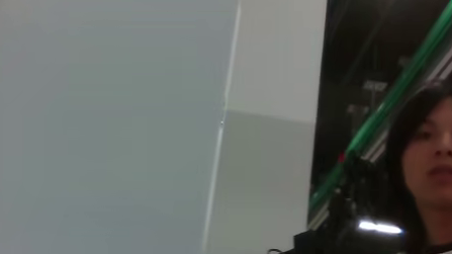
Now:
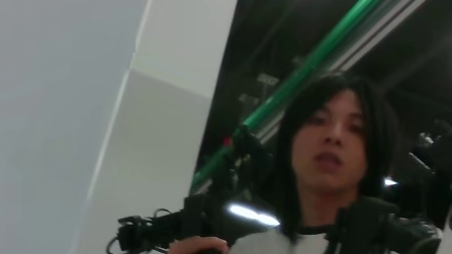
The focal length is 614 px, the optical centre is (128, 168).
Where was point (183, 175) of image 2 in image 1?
[296, 204]
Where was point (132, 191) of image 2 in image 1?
[246, 227]
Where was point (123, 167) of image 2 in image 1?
[233, 204]
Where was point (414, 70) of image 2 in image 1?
out of view
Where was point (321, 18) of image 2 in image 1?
[421, 15]
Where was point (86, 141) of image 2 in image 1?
[187, 198]
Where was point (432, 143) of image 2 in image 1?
out of view
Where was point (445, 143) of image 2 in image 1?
out of view
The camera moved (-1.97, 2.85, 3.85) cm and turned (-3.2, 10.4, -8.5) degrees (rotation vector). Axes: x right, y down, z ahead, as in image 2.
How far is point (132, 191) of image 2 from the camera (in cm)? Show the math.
In image 1: (246, 227)
Lens distortion: small
Corrected for the turn = (246, 227) rotated by (3.2, -10.4, 8.5) degrees = (126, 200)
Shift in y = 200 - 191 = 9 px, too small to triangulate
Estimated depth: about 178.4 cm
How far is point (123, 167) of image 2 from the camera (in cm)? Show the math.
In image 1: (233, 204)
Lens distortion: small
Corrected for the turn = (233, 204) rotated by (3.2, -10.4, 8.5) degrees = (117, 176)
Shift in y = 176 - 167 = 9 px, too small to triangulate
Estimated depth: about 180.4 cm
